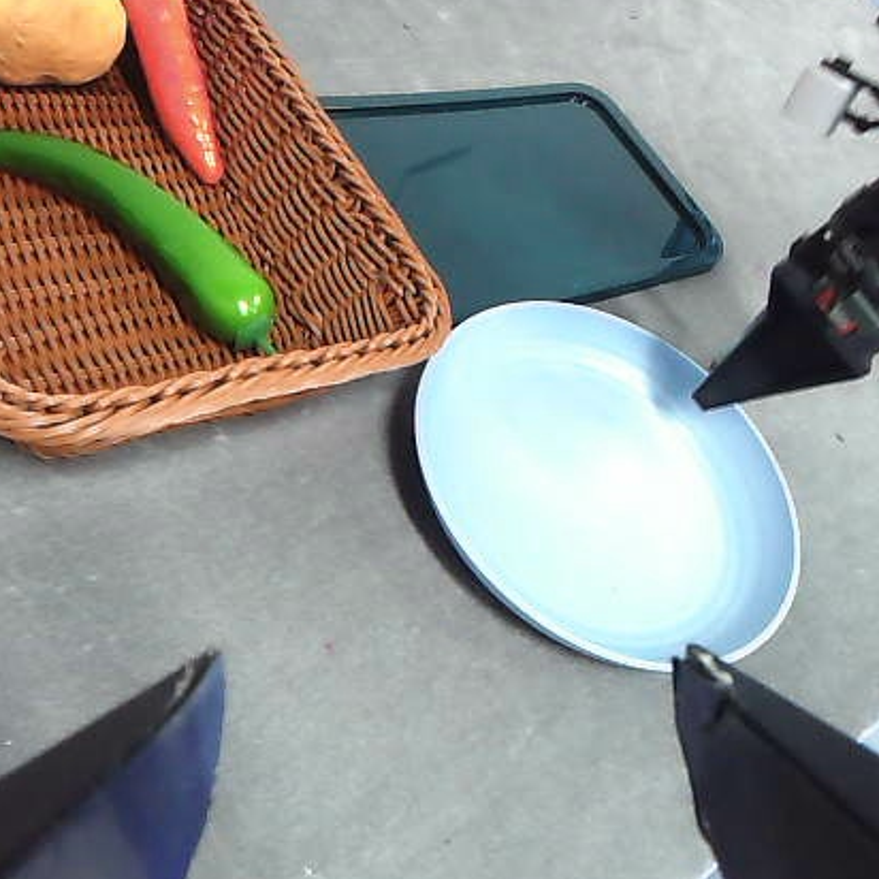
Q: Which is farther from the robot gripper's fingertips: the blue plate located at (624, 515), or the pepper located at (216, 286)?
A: the blue plate
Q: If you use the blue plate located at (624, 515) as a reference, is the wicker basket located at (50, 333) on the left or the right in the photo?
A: left
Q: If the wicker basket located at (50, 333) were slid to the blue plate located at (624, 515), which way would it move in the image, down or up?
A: down
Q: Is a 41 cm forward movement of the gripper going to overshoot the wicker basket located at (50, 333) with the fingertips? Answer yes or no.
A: yes
